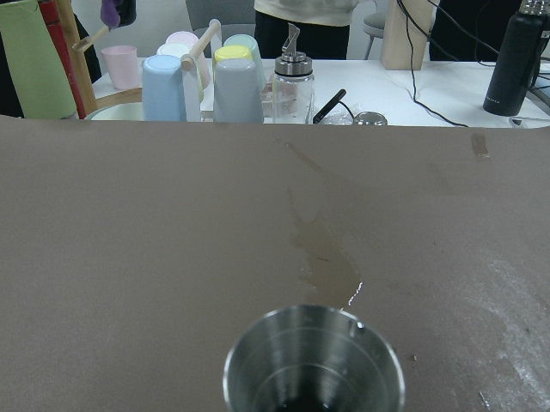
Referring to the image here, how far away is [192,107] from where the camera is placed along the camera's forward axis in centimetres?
54.3

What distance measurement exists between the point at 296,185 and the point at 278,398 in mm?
276

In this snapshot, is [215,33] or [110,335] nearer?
[110,335]

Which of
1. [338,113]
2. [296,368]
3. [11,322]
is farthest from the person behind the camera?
[338,113]

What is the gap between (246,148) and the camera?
463 mm

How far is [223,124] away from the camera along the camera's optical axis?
51.3 centimetres

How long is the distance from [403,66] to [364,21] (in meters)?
0.83

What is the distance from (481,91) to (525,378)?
34.02 inches

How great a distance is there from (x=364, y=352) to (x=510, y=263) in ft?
0.80

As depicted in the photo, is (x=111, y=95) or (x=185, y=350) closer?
(x=185, y=350)

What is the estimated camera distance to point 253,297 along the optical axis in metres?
0.28

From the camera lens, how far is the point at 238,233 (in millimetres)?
337

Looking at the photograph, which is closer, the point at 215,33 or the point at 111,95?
the point at 215,33

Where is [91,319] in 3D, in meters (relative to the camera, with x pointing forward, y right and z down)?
(0.262, -0.121, 0.073)

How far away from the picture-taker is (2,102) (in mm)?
611

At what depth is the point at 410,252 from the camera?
0.32 m

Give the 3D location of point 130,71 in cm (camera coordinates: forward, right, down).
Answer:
(89.4, -32.5, -30.6)

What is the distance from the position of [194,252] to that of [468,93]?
84.2 centimetres

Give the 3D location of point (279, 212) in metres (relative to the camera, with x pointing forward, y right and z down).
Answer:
(0.361, 0.004, 0.004)

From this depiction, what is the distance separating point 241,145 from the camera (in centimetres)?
46.7

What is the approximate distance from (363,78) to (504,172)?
0.64 m

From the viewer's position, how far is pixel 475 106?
855mm

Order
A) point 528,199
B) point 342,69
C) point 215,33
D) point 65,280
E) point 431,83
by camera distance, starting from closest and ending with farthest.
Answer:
point 65,280 < point 528,199 < point 215,33 < point 431,83 < point 342,69
